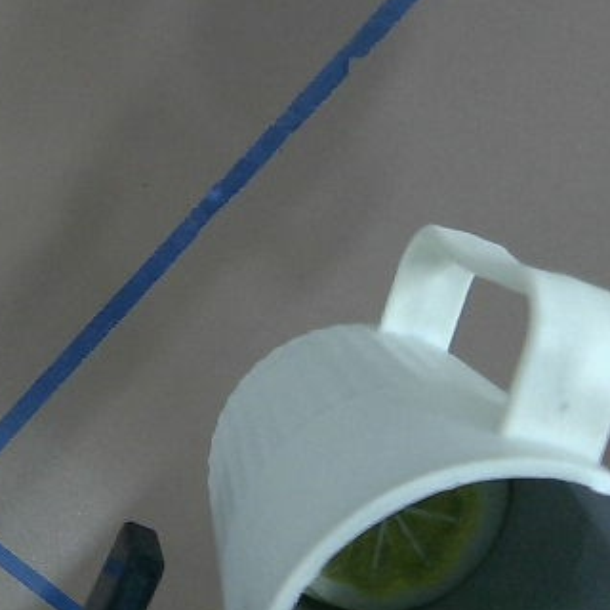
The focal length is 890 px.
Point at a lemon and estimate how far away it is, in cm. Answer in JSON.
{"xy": [424, 548], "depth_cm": 22.5}
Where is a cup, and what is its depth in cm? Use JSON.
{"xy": [361, 422], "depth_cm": 17.2}
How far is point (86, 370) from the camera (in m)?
0.410
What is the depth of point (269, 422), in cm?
19.6
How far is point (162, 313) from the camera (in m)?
0.402
